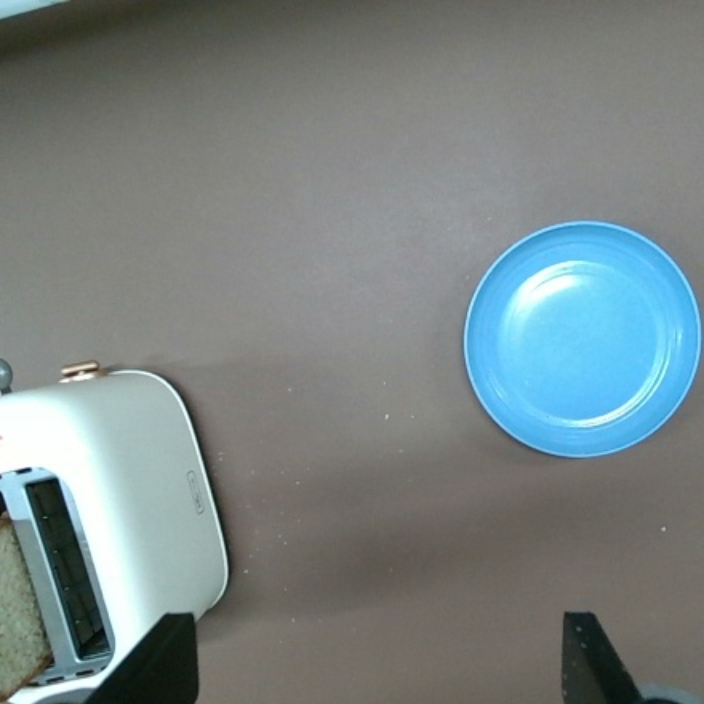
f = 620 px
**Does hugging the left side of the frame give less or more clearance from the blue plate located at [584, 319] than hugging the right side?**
more

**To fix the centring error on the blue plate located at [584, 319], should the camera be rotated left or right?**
right

